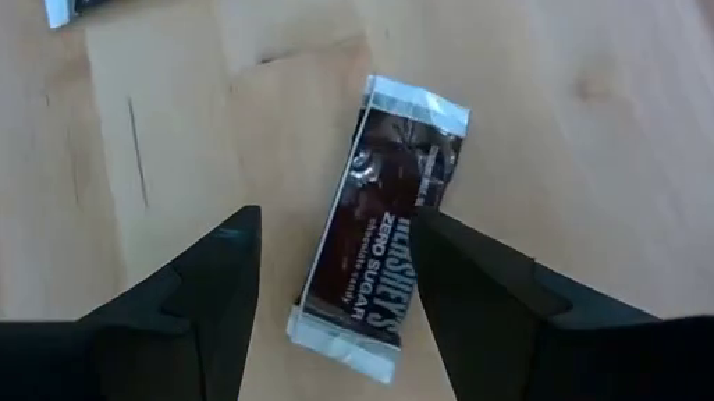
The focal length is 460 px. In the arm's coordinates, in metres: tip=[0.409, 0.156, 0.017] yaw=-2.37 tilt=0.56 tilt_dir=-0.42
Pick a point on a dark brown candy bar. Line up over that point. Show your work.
Dark brown candy bar: pixel (348, 315)
Spot straight below the gripper: (354, 229)
Error right in the picture ≈ -0.003 m
Error up in the picture ≈ -0.023 m
Picture right, in the arm's axes = (cos(yaw), sin(yaw)) = (cos(-2.37), sin(-2.37)) = (-0.717, -0.697)
Picture up, in the arm's axes = (-sin(yaw), cos(yaw)) = (0.697, -0.717)
Move = error right × picture right + error up × picture up = -0.003 × (-0.717, -0.697) + (-0.023) × (0.697, -0.717) = (-0.014, 0.019) m
Target = tip + move = (0.409, 0.156) + (-0.014, 0.019) = (0.395, 0.175) m
Distance to move = √((-0.014)² + 0.019²) = 0.024 m
Lined up before moving (within 0.02 m)? 0.024 ≥ 0.02, so no
